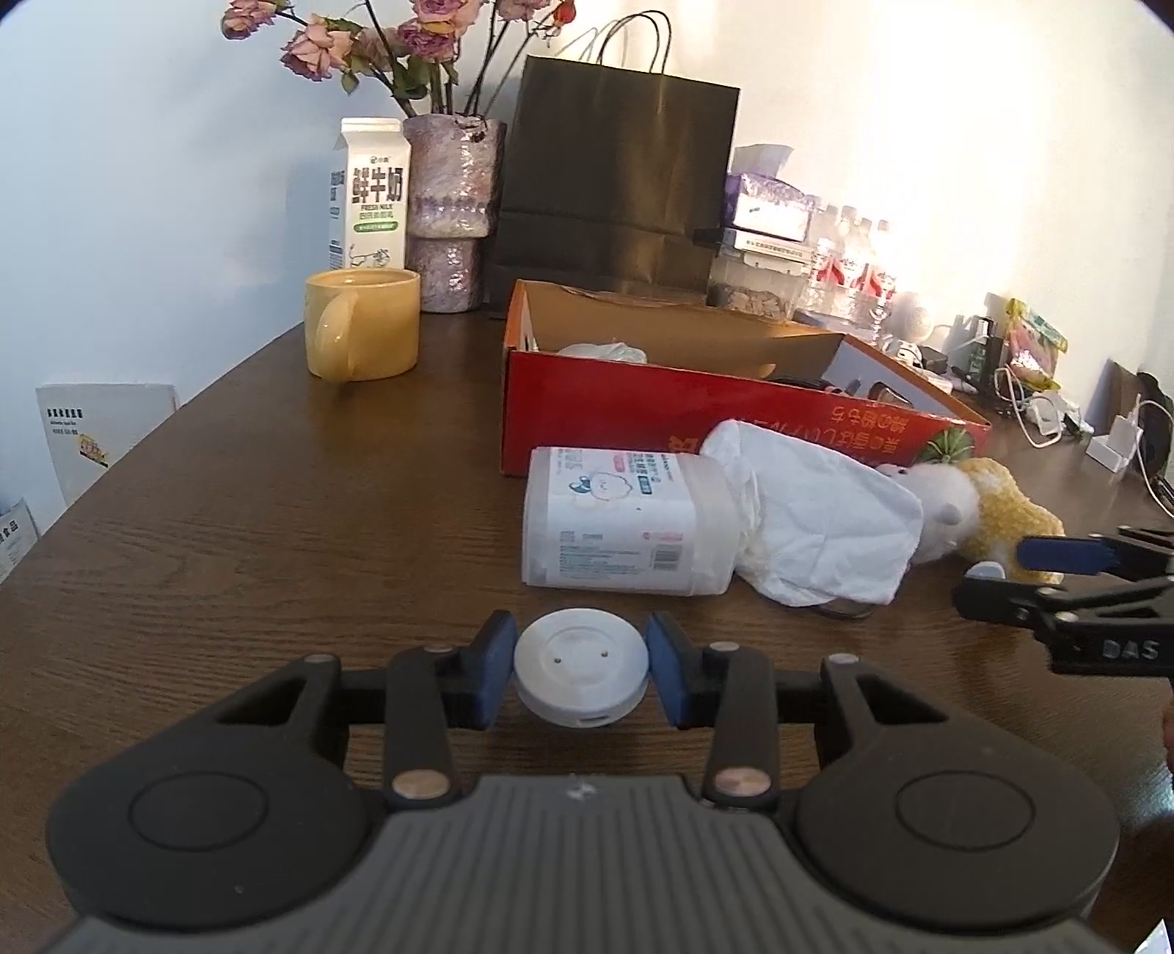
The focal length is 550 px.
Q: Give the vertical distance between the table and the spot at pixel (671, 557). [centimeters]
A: about 2.9 centimetres
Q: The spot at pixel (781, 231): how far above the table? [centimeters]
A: about 15.7 centimetres
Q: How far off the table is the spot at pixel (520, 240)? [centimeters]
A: about 9.3 centimetres
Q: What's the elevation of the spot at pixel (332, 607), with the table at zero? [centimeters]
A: about 0.0 centimetres
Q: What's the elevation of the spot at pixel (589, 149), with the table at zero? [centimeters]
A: about 21.3 centimetres
